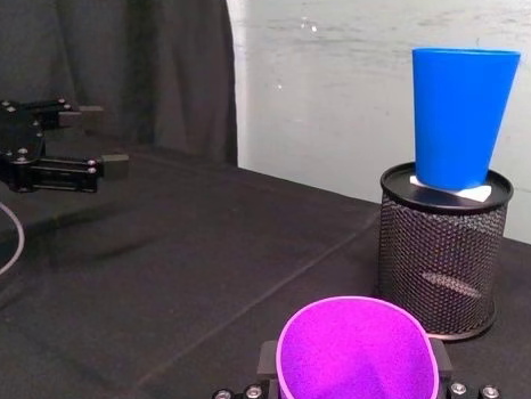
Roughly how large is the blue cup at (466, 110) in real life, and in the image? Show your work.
True span ≈ 8.2 cm
Endpoints: (466, 49), (466, 187)
Span in the image = 187 − 49 = 138 px
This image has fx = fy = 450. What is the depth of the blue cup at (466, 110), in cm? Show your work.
Depth = focal length × true span / span in the image = 450 × 8.2 / 138 = 26.7 cm
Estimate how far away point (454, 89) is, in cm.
25.0
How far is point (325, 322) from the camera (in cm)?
16.1
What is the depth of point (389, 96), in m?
0.79
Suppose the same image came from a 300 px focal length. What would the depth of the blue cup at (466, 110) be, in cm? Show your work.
Depth = focal length × true span / span in the image = 300 × 8.2 / 138 = 17.8 cm
